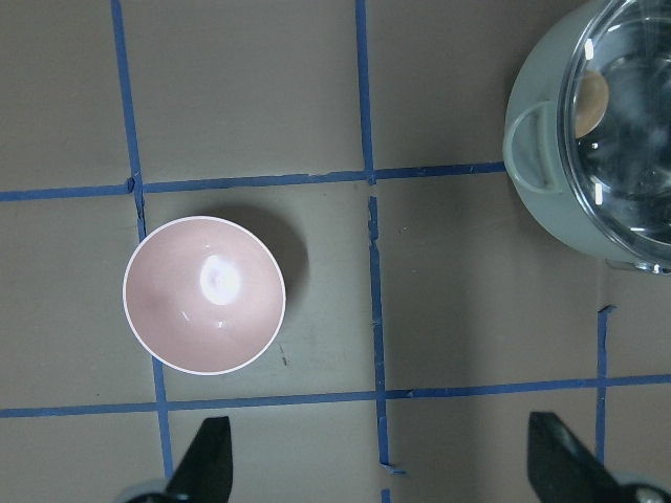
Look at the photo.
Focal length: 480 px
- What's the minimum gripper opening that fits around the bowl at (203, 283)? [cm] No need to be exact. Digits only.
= 15
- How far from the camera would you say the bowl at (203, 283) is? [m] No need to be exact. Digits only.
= 0.50
